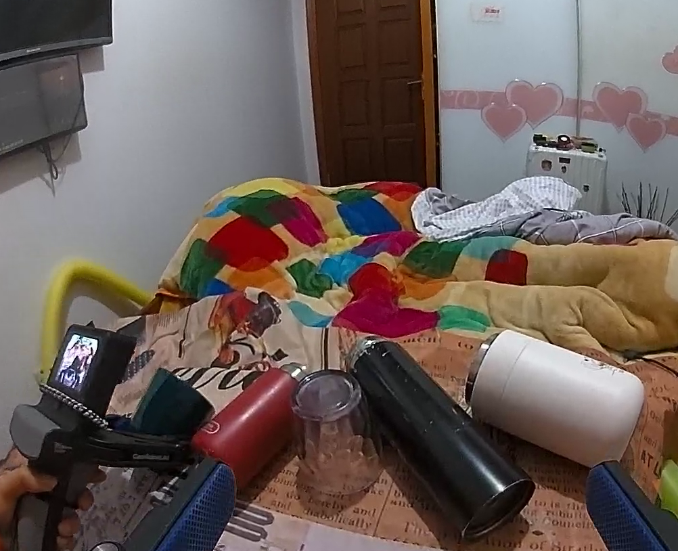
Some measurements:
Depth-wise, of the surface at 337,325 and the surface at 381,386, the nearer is the surface at 381,386.
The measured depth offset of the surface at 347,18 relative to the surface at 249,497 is 2.15 m.
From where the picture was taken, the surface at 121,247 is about 1.50 m away.
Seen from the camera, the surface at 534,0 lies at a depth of 1.56 m.
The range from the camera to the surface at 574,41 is 1.57 m.
